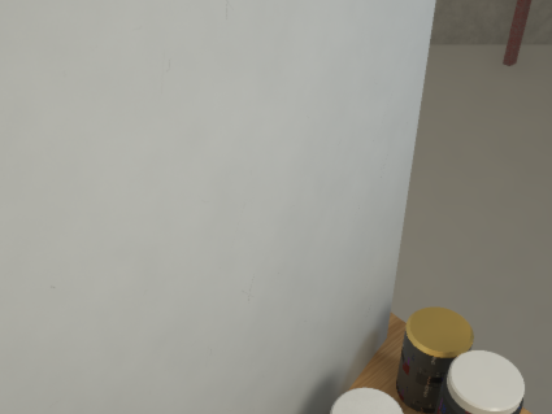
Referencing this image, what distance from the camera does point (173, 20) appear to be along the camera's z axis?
0.852 feet

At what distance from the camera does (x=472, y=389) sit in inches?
19.90

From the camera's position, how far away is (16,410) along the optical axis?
10.25 inches

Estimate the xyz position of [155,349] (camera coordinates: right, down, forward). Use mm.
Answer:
(-68, 81, 329)

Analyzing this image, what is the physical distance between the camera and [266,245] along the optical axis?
0.39 metres

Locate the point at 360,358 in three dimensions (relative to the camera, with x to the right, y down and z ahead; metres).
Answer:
(0.101, 0.181, 0.671)

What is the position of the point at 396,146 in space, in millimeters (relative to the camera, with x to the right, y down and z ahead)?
(112, -57, 530)

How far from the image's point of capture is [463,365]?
0.53 metres

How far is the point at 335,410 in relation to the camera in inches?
20.25

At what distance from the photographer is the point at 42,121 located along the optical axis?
0.22 metres

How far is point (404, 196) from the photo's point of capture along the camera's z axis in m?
0.60

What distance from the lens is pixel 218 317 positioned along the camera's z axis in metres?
0.37

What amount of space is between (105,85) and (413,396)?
0.52 m
